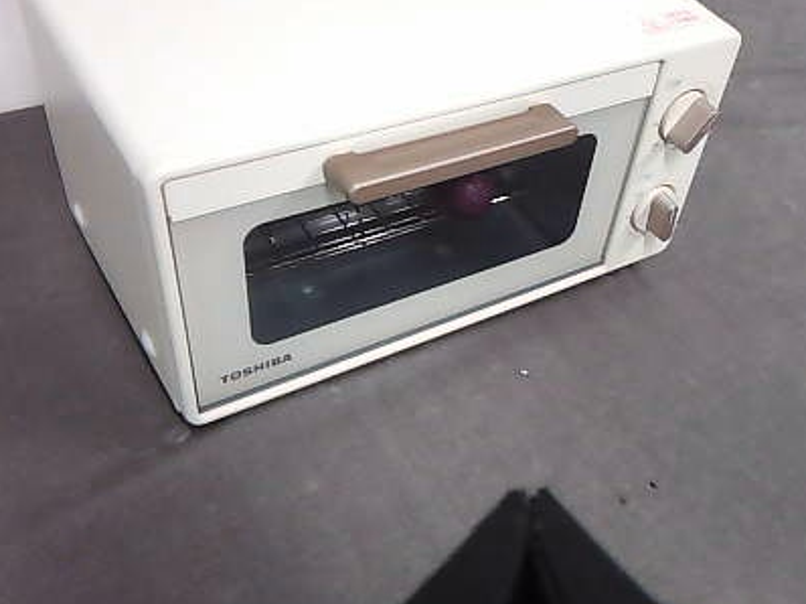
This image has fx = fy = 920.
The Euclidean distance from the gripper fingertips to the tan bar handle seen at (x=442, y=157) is 34.8 centimeters.
